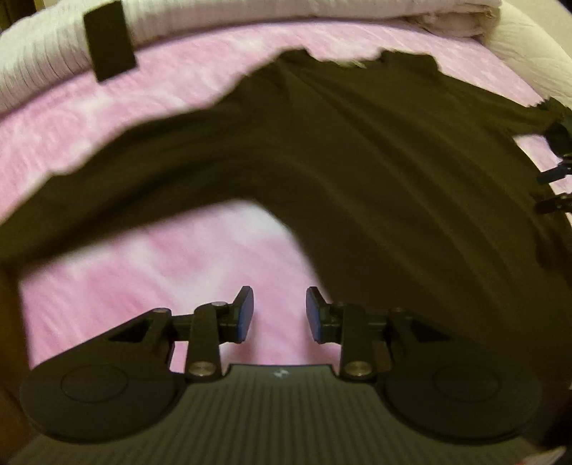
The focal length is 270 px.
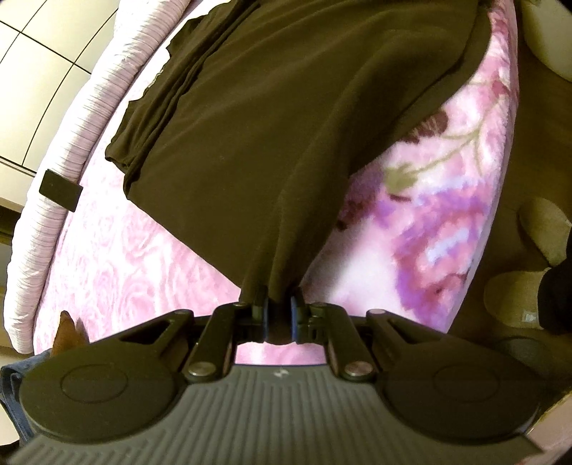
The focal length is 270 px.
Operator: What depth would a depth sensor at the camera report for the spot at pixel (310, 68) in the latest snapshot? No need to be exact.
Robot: Approx. 192 millimeters
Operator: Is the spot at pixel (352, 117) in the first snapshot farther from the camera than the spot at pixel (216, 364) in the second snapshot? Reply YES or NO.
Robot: YES
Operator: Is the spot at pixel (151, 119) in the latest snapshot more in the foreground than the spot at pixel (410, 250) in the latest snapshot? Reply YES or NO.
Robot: NO
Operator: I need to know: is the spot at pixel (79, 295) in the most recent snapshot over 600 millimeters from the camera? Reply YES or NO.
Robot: NO
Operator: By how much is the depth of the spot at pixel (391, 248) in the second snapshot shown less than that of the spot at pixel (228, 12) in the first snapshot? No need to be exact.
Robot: 227 millimeters
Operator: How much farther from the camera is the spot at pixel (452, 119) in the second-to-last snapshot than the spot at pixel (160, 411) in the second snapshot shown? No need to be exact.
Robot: 251 millimeters
